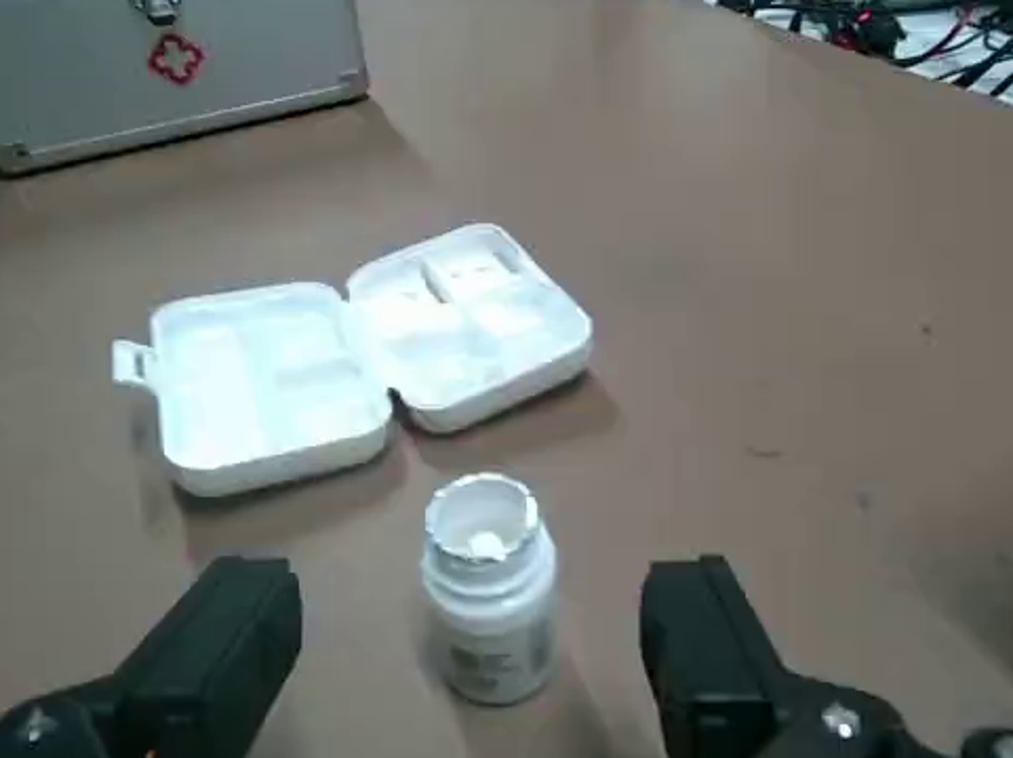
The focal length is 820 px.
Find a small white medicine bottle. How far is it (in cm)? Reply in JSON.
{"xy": [483, 590], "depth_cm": 18.6}
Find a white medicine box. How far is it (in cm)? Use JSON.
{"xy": [371, 361], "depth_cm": 31.0}
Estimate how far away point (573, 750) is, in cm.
19.7
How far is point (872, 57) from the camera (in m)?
0.595
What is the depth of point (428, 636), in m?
0.226
